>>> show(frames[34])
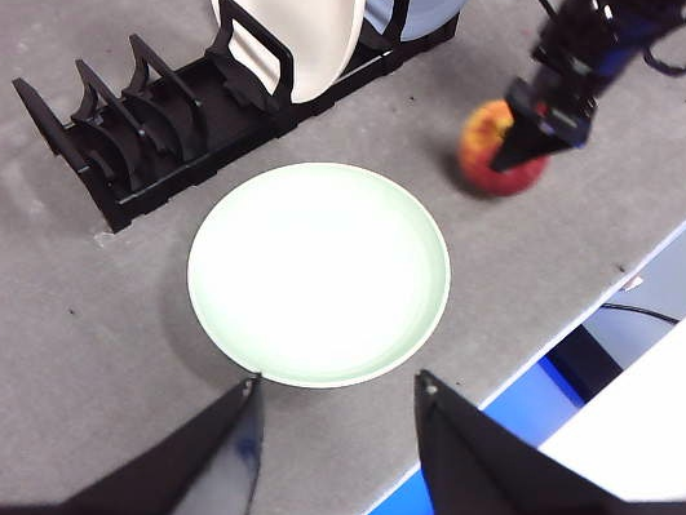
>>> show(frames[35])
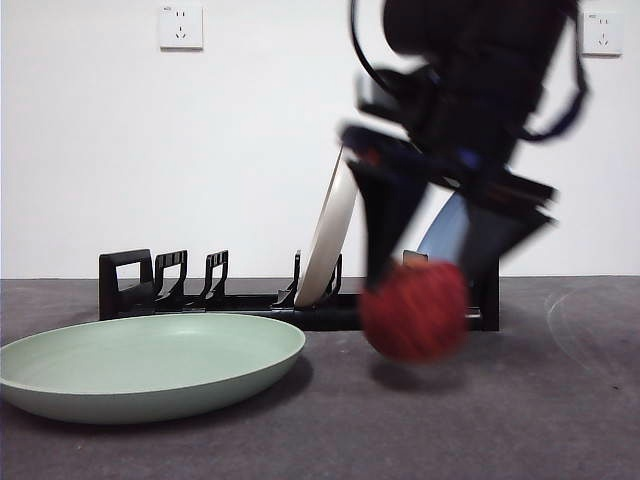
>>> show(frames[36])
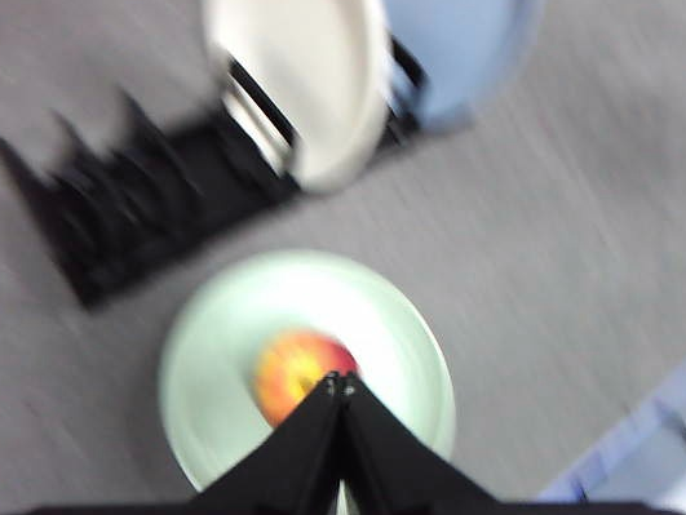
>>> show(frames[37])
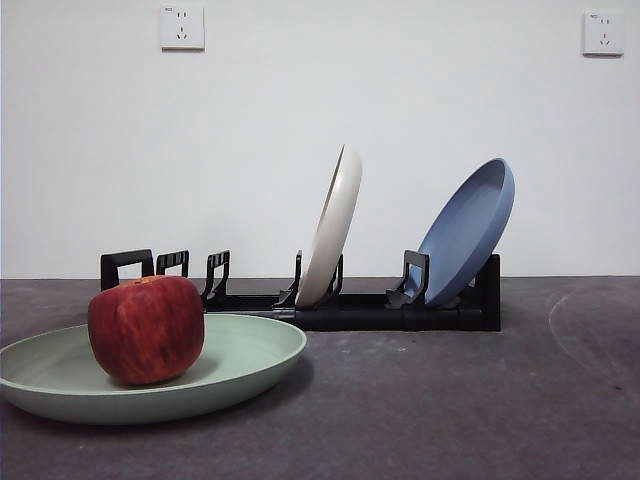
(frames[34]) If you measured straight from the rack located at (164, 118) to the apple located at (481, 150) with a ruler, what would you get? Around 27.5 cm, point to point.
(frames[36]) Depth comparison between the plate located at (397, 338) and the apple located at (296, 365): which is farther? the plate
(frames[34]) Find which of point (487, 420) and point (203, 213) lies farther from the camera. That would be point (203, 213).
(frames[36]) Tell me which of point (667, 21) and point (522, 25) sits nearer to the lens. Point (522, 25) is closer to the camera.
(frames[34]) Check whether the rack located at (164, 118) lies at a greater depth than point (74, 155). yes
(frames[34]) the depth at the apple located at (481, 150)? Approximately 48.8 cm.
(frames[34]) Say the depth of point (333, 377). Estimated at 42.0 cm.
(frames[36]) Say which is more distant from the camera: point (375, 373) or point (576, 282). Point (576, 282) sits farther back.
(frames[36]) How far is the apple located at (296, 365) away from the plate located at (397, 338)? ~9.7 cm
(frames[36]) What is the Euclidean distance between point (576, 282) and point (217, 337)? I get 30.9 cm.
